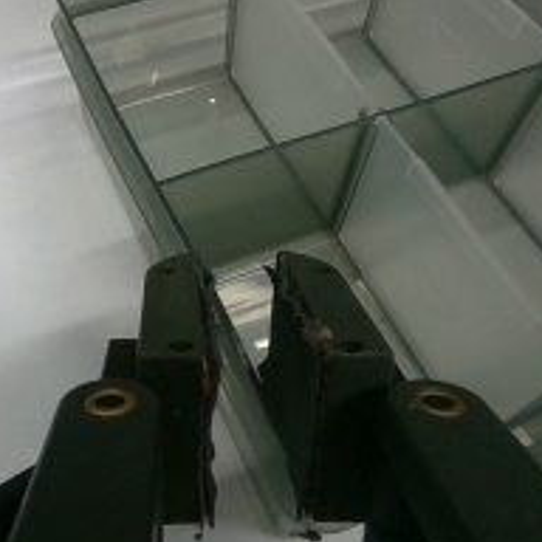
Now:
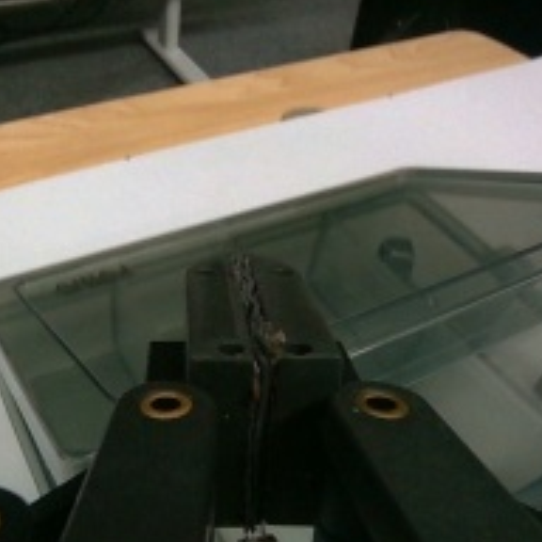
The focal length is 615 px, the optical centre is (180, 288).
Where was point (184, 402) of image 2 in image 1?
on the gripper
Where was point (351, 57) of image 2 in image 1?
out of view
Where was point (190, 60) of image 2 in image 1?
out of view
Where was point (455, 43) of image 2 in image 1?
out of view
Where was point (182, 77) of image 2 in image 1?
out of view
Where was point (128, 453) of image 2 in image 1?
on the gripper
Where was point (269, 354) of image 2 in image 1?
on the gripper
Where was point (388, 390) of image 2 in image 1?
on the gripper
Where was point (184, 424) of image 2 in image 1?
on the gripper
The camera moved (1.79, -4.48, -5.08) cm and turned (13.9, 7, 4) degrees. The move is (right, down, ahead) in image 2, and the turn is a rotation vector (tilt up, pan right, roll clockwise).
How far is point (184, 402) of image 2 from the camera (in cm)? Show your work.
Match in image 1: it moves with the camera, so can't triangulate
Estimated depth ≈ 7.1 cm
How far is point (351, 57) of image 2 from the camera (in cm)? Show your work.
Match in image 1: out of view, so can't triangulate
Estimated depth ≈ 50.1 cm
